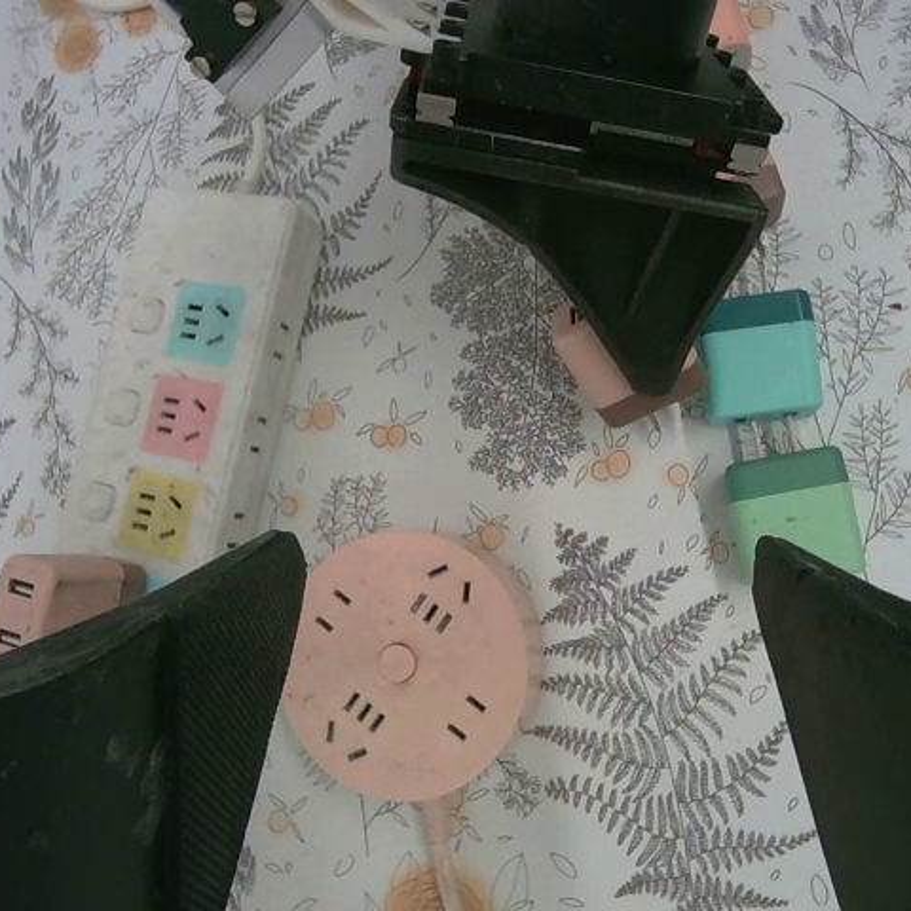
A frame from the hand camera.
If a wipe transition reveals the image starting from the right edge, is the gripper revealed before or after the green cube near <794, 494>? after
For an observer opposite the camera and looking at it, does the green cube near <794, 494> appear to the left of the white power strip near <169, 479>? yes
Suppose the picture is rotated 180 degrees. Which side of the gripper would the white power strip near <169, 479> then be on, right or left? right
